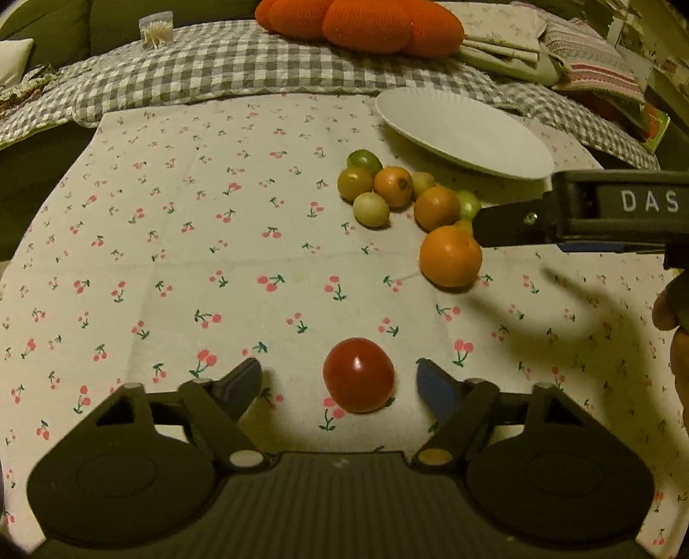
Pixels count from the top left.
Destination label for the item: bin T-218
How far does the camera sit from the red tomato at pixel (359, 374) in millimetres? Number only. 131
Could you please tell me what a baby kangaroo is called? A joey
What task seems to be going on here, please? Picking up small round produce
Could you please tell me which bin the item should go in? The item should go in bin T-218.
Between the red tomato at pixel (359, 374) and the cherry-print tablecloth at pixel (194, 258), how far is it in millimetres? Number only. 140
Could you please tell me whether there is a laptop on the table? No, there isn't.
please estimate depth for the cherry-print tablecloth at pixel (194, 258)
Give it in millimetres. Number only. 202
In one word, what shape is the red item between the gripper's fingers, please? Round
